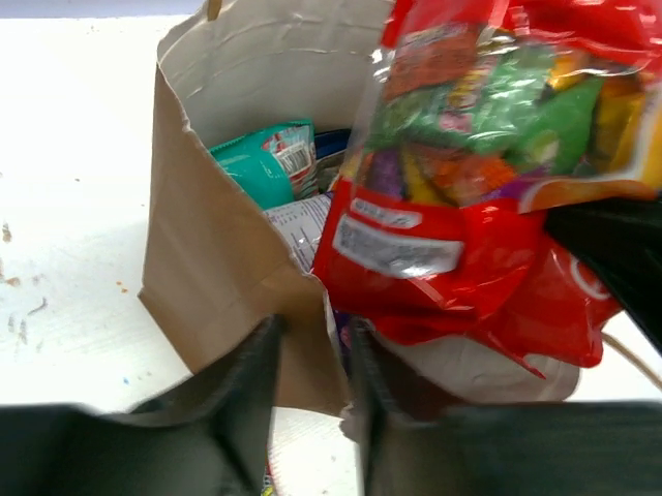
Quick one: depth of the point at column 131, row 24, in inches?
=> 16.1 inches
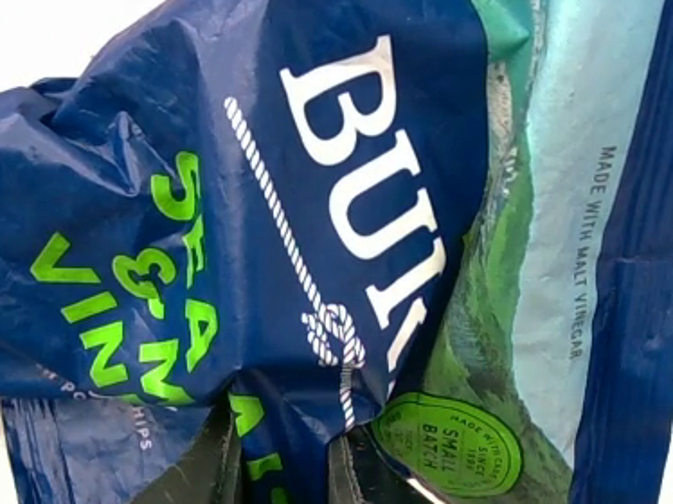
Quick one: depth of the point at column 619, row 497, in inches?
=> 5.5 inches
